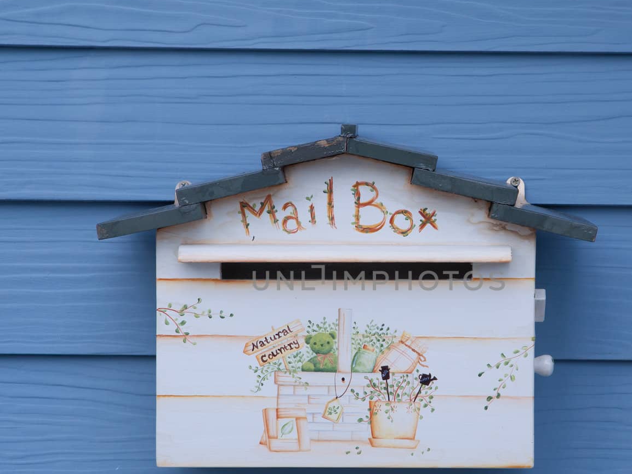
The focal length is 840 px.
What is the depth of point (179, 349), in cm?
67.7
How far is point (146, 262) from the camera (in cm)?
74.5
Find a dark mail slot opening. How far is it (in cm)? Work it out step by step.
Pixel: (346, 271)
Edges: (221, 271), (472, 269)
Size in pixels = √((472 − 221)² + (271 − 269)²) = 251 px
True size ≈ 20.8 cm
Distance from the camera = focal length × true size / size in pixels = 840 × 20.8 / 251 = 69.6 cm
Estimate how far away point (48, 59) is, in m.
0.744
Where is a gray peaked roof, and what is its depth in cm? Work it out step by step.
Pixel: (360, 148)
Edges: (97, 226), (595, 226)
Size in pixels = 595 − 97 = 498 px
True size ≈ 38.9 cm
Distance from the camera = focal length × true size / size in pixels = 840 × 38.9 / 498 = 65.6 cm
